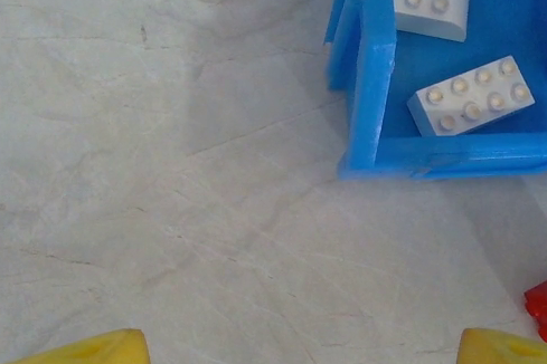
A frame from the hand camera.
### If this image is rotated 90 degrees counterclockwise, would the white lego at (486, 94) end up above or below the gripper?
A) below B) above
B

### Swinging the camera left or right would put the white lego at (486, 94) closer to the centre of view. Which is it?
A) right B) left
A

